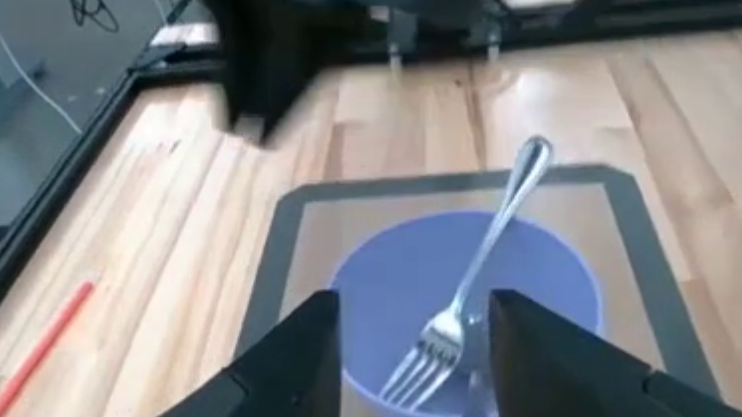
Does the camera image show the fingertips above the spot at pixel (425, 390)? yes
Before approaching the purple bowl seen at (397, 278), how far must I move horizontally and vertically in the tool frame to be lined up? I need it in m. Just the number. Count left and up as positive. [-0.01, -0.12]
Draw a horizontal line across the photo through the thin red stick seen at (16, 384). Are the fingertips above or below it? above
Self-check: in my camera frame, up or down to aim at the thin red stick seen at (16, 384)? down
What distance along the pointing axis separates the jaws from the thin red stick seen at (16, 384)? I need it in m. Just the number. 0.28
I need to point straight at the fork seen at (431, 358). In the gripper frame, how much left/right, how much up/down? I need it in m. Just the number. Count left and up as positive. [-0.03, -0.15]
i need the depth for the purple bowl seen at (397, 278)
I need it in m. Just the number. 0.41
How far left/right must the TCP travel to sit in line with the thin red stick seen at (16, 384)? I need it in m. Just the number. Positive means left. +0.25
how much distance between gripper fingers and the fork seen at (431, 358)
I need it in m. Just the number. 0.28
